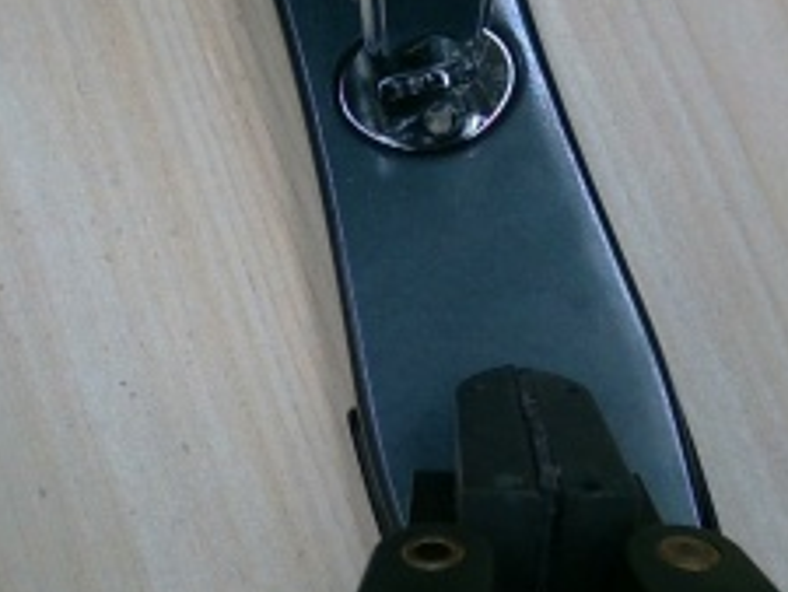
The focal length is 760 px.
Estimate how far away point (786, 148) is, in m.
0.136
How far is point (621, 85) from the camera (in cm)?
13.6
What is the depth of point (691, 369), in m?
0.131
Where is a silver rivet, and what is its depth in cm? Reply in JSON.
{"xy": [429, 85], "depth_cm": 11.4}
